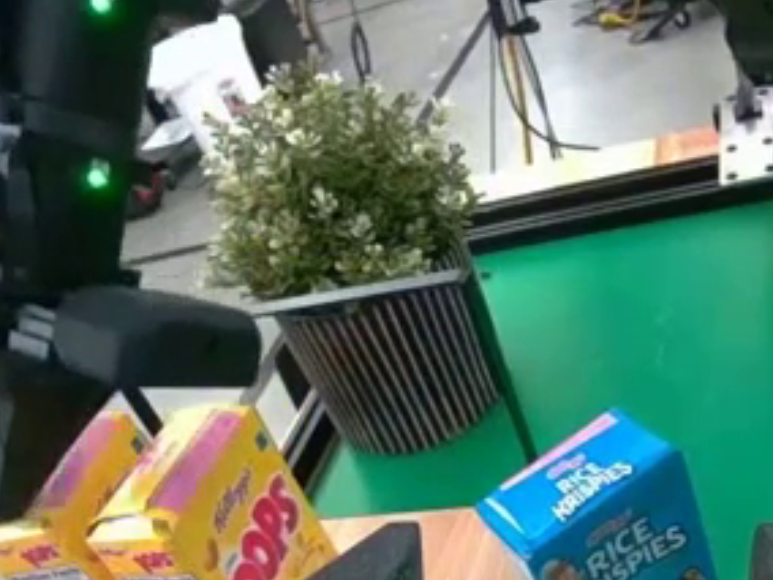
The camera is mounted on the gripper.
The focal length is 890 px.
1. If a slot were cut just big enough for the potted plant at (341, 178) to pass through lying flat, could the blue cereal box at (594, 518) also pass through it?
Yes
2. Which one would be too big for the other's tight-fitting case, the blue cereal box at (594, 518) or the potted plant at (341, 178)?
The potted plant
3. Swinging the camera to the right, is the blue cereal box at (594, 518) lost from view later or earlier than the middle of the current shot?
Later
